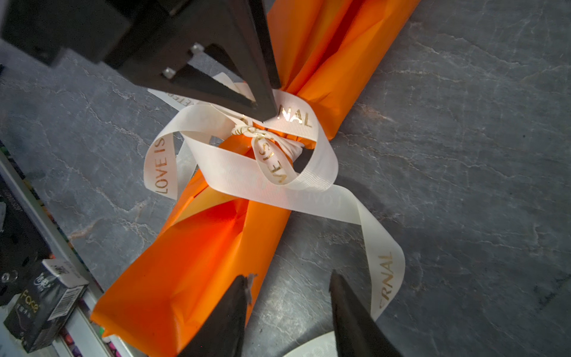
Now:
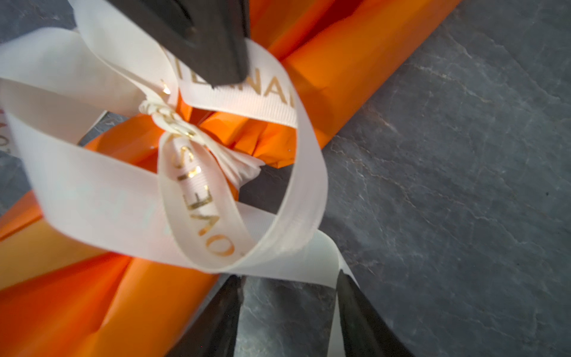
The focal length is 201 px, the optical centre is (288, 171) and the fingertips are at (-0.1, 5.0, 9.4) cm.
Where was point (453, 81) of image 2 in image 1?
[428, 74]
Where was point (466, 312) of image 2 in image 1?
[476, 236]
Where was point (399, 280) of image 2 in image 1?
[418, 223]
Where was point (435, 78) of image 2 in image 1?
[413, 76]
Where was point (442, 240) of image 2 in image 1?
[445, 189]
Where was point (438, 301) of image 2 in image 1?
[452, 233]
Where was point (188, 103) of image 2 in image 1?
[257, 123]
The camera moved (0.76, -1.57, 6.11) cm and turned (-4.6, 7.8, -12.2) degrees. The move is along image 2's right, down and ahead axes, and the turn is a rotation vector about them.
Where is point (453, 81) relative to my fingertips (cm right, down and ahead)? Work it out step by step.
Match in image 1: (428, 74)
Lens distortion: small
Without the rotation = (428, 74) rotated by (4.6, -7.8, 12.2) degrees = (412, 91)
Parallax in x = 412 - 453 = -41 px
Pixels from centre = 412 - 288 = 124 px
Depth = (focal length × move right - pixels from centre × move ahead) / parallax = (201 × 0.76 - 124 × 6.11) / (-41) = (152.76 - 757.64) / (-41) = -604.88 / (-41) = 14.8 cm
Right of the camera ≈ 12.2 cm
Down from the camera ≈ -6.2 cm
Offset = (right, down, depth) - fingertips = (12.2, -6.2, 14.8) - (-0.1, 5.0, 9.4) = (12.3, -11.2, 5.4) cm
Would the fingertips close on that exact spot? no
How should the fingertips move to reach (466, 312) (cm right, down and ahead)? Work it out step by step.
Match in image 1: (476, 236)
Lens distortion: small
Without the rotation = (476, 236) rotated by (4.6, -7.8, 12.2) degrees = (413, 244)
Parallax in y = 244 - 312 = -68 px
Pixels from centre = 244 - 171 = 73 px
Depth = (focal length × move down - pixels from centre × move ahead) / parallax = (201 × (-1.57) - 73 × 6.11) / (-68) = (-315.57 - 446.03) / (-68) = -761.6 / (-68) = 11.2 cm
Right of the camera ≈ 9.9 cm
Down from the camera ≈ 7.4 cm
Offset = (right, down, depth) - fingertips = (9.9, 7.4, 11.2) - (-0.1, 5.0, 9.4) = (10.0, 2.4, 1.8) cm
Would the fingertips close on that exact spot? no
